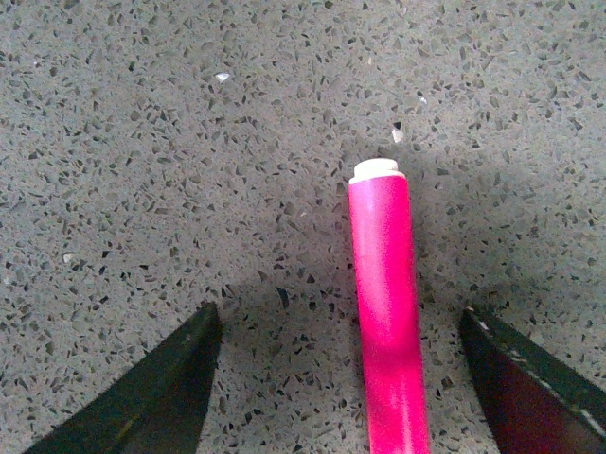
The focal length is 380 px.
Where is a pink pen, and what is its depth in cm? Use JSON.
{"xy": [380, 205], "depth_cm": 9.2}
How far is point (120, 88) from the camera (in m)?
0.109
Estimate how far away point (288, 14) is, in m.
0.110
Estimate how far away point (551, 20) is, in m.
0.109
